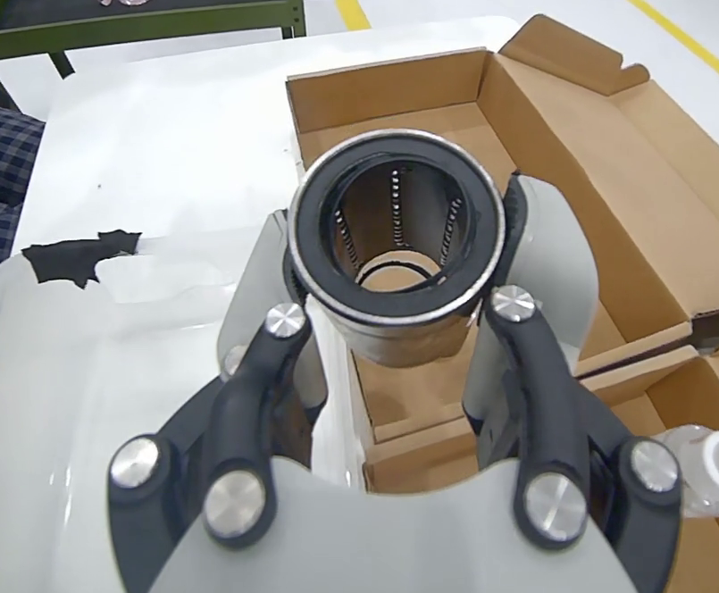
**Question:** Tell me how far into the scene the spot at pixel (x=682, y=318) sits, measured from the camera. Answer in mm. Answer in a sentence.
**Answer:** The camera is separated from the spot at pixel (x=682, y=318) by 259mm.

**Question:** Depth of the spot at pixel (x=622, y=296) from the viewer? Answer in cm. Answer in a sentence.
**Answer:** The spot at pixel (x=622, y=296) has a depth from the camera of 30.9cm.

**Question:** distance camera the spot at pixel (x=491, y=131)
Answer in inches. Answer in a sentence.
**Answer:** The spot at pixel (x=491, y=131) appears at a camera distance of 16.7in.

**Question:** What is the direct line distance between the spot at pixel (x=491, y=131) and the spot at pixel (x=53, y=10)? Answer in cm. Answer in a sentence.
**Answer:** Between the spot at pixel (x=491, y=131) and the spot at pixel (x=53, y=10), the distance is 106.1cm.

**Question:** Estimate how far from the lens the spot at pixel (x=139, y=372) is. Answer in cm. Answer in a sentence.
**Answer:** From where the picture was taken, the spot at pixel (x=139, y=372) is about 33.8cm away.

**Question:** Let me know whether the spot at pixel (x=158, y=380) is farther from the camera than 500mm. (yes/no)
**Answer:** No.

